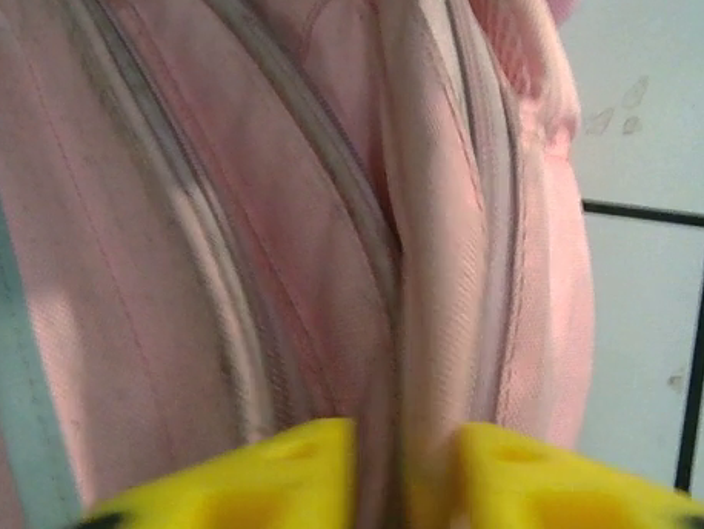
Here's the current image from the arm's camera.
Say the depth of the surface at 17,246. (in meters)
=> 0.131 meters
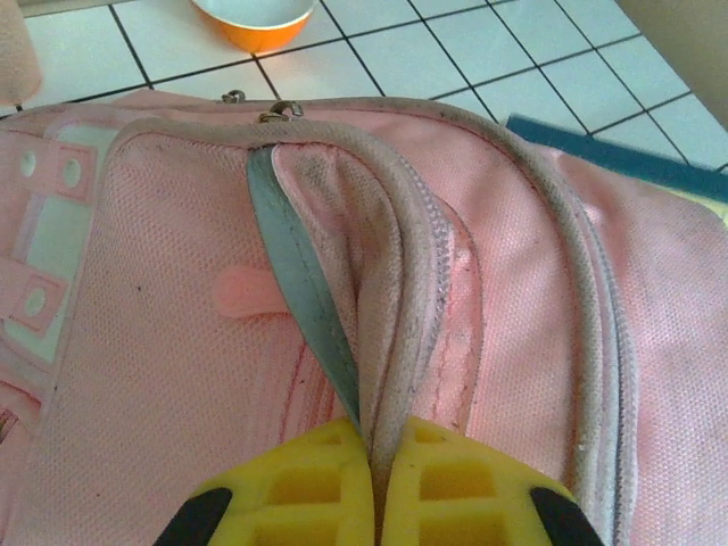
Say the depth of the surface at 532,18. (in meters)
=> 0.542 meters
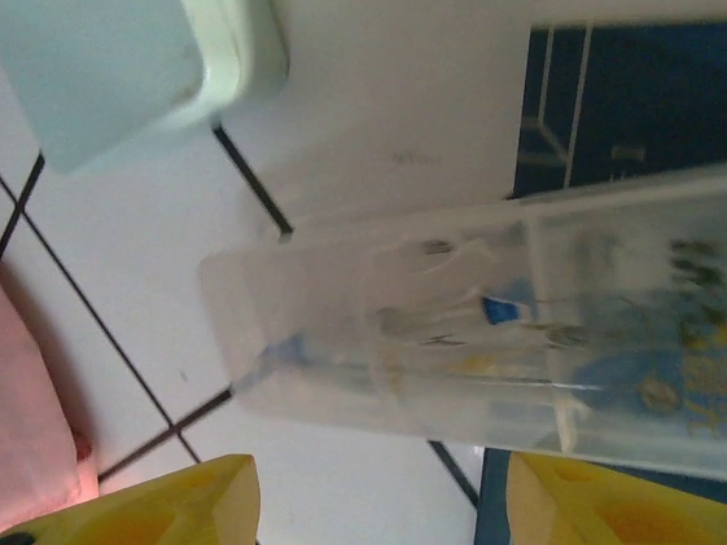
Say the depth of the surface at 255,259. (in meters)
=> 0.138 meters
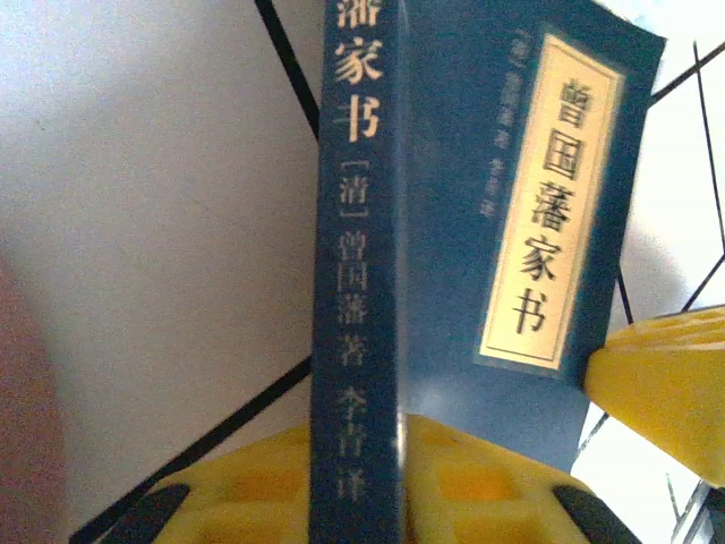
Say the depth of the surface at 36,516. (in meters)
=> 0.076 meters
